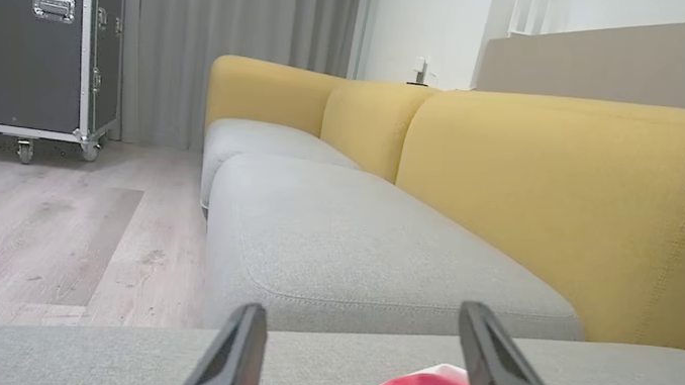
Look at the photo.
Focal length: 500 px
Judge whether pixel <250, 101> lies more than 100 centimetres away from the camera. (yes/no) Yes
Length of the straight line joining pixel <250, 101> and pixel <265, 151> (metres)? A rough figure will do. About 1.14 metres, straight-line.
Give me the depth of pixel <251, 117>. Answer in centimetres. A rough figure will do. Approximately 280 centimetres.
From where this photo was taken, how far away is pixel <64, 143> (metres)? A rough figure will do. Somewhere near 2.72 metres.
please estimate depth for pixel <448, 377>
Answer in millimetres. That's 256 millimetres.
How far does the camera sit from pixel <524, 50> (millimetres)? Roughly 1714 millimetres from the viewpoint.
